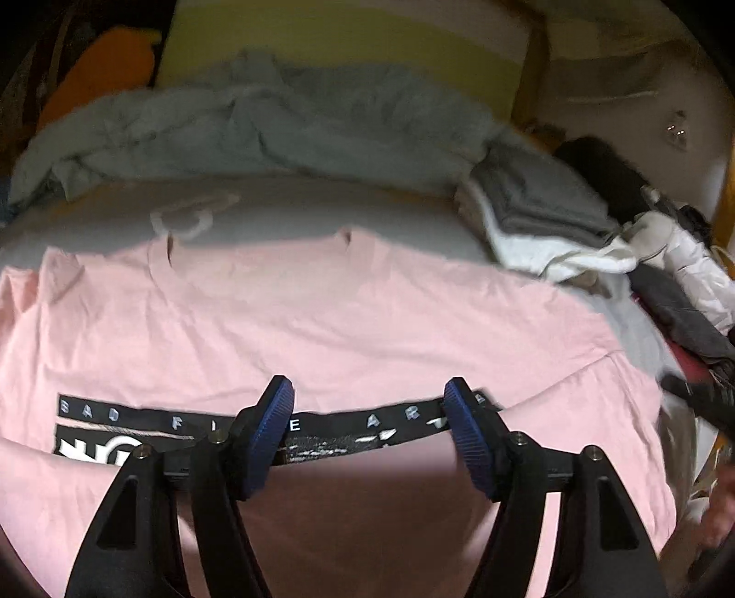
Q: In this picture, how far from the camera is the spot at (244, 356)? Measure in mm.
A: 132 mm.
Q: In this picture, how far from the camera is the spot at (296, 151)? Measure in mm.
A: 398 mm.
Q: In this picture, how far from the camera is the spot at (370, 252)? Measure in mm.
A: 220 mm.
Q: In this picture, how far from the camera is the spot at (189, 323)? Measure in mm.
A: 141 mm.
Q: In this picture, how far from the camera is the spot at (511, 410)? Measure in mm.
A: 133 mm.
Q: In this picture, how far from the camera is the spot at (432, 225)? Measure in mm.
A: 334 mm.
